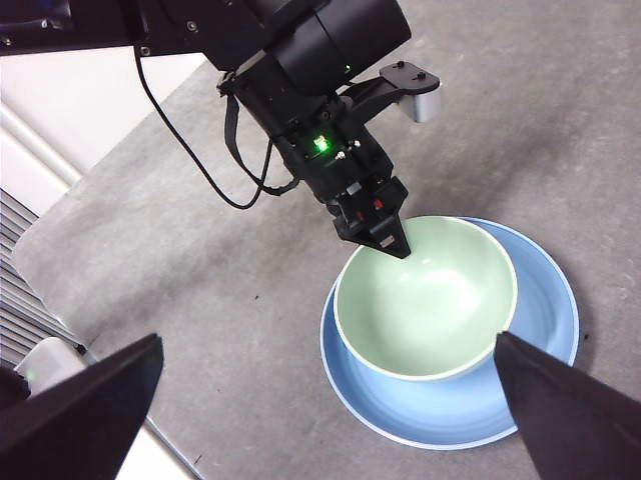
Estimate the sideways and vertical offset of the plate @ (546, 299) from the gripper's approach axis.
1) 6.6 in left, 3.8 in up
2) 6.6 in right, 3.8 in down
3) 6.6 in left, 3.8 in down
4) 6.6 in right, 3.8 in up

2

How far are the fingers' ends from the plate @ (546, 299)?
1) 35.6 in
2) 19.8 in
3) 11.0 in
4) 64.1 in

3

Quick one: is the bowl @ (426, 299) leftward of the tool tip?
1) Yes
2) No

2

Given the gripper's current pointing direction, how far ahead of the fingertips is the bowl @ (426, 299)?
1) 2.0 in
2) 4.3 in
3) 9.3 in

3

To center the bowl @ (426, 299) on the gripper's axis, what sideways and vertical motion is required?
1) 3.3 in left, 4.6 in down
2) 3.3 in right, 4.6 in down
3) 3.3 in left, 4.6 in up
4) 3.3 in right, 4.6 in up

2

